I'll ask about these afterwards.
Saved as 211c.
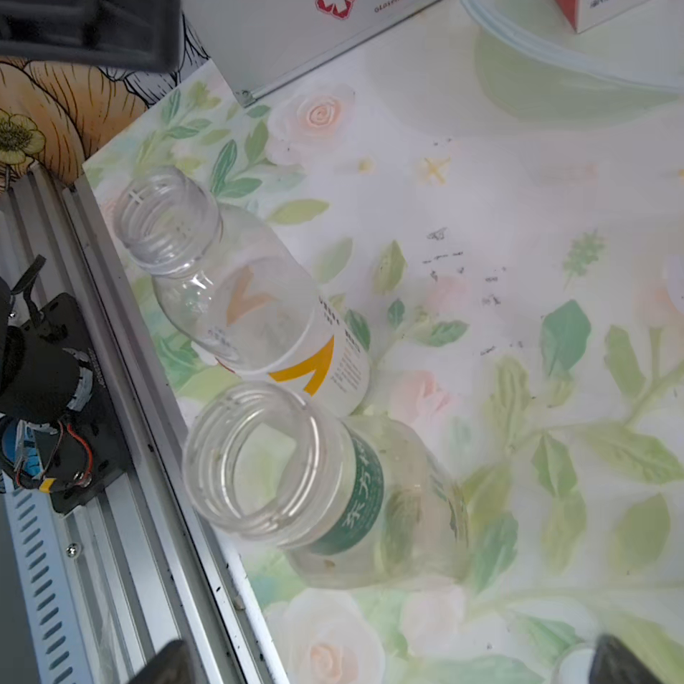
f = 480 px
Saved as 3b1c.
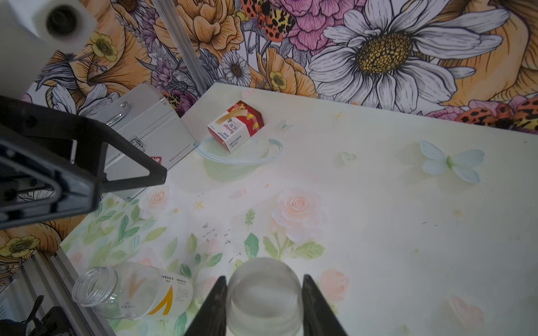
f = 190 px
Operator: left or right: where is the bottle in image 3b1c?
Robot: Left
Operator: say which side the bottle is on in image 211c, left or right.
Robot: Left
